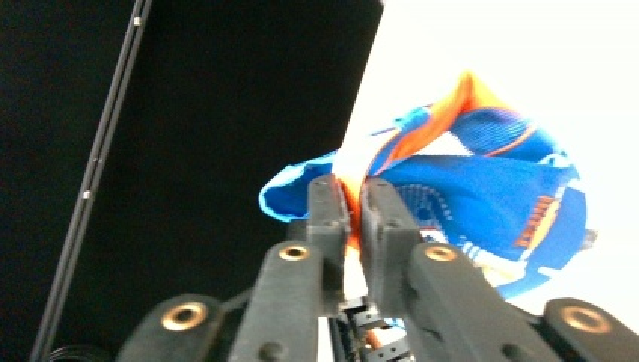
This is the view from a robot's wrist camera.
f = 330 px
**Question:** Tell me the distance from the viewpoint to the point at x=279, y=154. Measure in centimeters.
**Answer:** Roughly 118.6 centimeters.

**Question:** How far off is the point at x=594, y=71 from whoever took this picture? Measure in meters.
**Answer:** The depth is 0.287 meters.

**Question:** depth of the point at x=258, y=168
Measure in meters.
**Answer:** It's about 1.168 meters away.

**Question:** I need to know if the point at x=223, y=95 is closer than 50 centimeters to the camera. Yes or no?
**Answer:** no

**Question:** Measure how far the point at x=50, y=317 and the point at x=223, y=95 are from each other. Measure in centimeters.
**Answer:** The distance is about 84.4 centimeters.

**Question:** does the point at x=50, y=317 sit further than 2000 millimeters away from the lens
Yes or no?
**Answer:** no

